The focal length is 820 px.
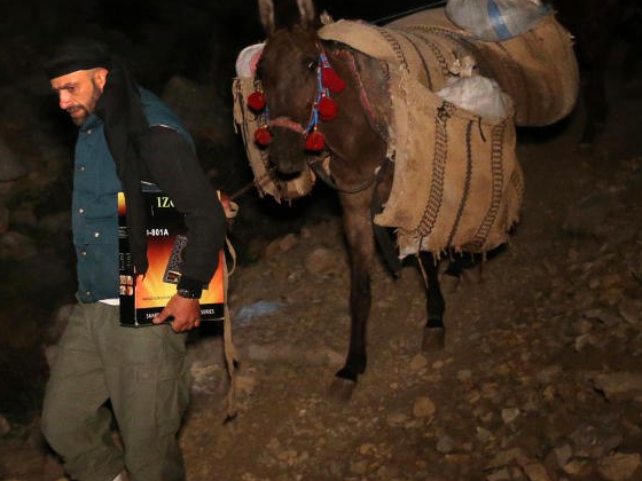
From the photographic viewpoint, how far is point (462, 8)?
5629mm

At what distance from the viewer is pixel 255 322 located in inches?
234

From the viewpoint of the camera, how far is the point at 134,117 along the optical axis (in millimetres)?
3082

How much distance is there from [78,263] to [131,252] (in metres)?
0.28

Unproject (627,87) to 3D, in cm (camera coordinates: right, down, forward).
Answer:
(323, -161, 923)

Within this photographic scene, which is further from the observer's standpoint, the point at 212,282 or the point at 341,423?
the point at 341,423

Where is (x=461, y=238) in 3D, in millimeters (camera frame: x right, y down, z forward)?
(805, -6, 4876)

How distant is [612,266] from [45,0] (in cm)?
913

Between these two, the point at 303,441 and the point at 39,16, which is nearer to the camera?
the point at 303,441

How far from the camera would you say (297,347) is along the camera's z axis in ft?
18.0

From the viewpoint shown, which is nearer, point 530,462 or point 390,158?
point 530,462

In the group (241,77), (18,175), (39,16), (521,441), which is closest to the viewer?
(521,441)

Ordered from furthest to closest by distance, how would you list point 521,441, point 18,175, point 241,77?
point 18,175
point 241,77
point 521,441

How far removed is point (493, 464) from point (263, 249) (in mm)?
3893

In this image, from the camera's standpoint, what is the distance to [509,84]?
5.53 meters

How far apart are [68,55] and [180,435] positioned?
2.51 meters

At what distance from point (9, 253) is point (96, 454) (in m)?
4.26

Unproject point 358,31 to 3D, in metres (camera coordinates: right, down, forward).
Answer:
(0.20, -1.14, 4.61)

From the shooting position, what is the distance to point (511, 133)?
16.3 feet

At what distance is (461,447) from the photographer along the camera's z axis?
165 inches

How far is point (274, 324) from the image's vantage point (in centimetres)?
588

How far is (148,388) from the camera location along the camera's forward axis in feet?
10.9

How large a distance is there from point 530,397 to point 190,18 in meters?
9.04
